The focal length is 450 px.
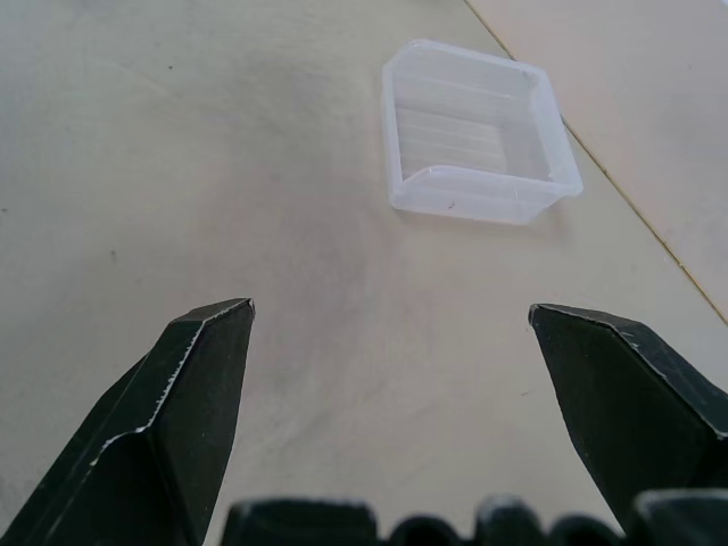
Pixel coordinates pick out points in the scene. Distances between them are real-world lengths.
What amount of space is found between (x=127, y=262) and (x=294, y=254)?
7.9cm

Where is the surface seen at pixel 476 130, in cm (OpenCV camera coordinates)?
(8.4, -9.9, 31.4)

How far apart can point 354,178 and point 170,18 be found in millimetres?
163

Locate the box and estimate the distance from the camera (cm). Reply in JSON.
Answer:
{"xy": [476, 135], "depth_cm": 31.2}

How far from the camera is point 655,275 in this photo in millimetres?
313

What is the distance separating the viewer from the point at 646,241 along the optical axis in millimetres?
326

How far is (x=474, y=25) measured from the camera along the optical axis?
0.388 meters

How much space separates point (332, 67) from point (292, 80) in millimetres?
34

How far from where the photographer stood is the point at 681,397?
61 millimetres

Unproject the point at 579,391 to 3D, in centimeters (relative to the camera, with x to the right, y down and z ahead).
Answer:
(4.2, 2.3, 8.4)

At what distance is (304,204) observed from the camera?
0.254 meters

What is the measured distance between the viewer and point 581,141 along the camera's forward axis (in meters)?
0.354

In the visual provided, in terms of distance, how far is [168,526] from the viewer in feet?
0.209

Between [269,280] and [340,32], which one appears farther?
[340,32]

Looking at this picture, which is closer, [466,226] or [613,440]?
[613,440]

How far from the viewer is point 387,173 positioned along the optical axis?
0.280 metres

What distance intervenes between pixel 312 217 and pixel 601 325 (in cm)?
19.0

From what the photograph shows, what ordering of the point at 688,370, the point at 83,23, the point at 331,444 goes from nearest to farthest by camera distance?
the point at 688,370, the point at 331,444, the point at 83,23
